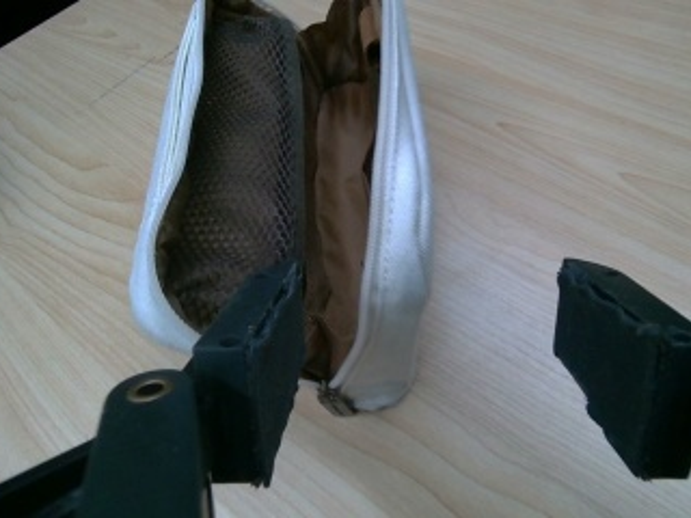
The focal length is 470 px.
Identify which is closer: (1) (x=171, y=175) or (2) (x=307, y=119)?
(1) (x=171, y=175)

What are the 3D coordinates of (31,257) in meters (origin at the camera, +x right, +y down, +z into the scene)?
(-0.186, -0.001, 0.297)

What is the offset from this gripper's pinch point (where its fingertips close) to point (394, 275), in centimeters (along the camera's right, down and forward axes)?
(-0.5, -0.2, 2.8)

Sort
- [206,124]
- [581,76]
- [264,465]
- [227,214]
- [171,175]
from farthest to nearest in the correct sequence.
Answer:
[581,76], [206,124], [227,214], [171,175], [264,465]

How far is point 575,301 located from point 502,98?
23.3 cm

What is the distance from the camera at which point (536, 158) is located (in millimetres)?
256

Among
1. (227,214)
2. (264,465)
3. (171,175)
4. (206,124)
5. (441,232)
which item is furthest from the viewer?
(441,232)

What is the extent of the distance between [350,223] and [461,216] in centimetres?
5.9

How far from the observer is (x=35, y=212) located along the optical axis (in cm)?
31.9

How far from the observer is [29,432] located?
232 millimetres

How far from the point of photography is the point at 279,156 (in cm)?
21.5

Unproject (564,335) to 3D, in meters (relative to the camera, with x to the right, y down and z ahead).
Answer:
(0.046, 0.016, 0.093)

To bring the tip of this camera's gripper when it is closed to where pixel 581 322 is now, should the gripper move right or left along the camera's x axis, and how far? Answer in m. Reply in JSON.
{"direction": "right", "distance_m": 0.026}

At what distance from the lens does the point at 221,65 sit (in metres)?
0.226

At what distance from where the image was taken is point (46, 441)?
0.228 metres

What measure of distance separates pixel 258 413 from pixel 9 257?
0.296 m

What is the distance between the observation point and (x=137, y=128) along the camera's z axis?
1.127ft

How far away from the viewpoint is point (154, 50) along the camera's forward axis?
15.61 inches

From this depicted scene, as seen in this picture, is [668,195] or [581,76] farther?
[581,76]

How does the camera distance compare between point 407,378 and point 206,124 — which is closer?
point 407,378

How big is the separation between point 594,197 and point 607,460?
0.131m

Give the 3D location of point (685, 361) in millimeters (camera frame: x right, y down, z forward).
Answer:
(50, 15, 65)

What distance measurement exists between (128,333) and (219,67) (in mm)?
140

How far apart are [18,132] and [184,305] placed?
30.0 centimetres

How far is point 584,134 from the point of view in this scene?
25.8cm

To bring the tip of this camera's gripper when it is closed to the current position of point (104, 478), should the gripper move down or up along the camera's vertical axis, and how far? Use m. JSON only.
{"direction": "down", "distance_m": 0.019}

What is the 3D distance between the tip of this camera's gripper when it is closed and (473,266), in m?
0.126
